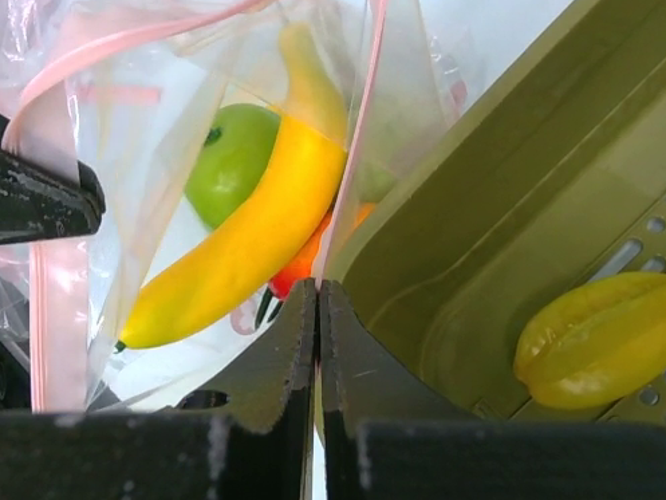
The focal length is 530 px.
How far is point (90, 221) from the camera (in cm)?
15.5
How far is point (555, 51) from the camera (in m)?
0.223
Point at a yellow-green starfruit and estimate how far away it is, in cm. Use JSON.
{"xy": [606, 338], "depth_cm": 26.9}
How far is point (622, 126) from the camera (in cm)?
31.2
